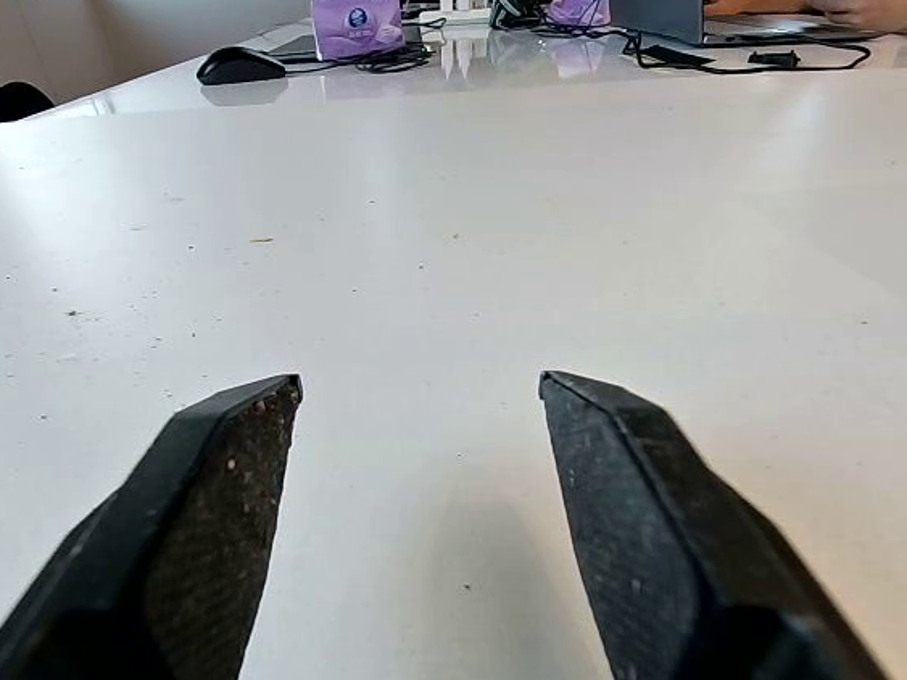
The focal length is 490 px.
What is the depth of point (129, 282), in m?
0.216
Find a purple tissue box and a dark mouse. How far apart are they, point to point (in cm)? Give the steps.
Purple tissue box: pixel (355, 8), depth: about 61.7 cm
Dark mouse: pixel (237, 65), depth: about 59.0 cm
Difference across the image: about 16.4 cm
Depth difference = 61.7 - 59.0 = 2.7 cm
Straight-line distance = sqrt(difference across the image^2 + depth difference^2) = sqrt(16.4^2 + 2.7^2) = 16.6 cm
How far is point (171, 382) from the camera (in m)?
0.161
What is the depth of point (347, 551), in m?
0.109
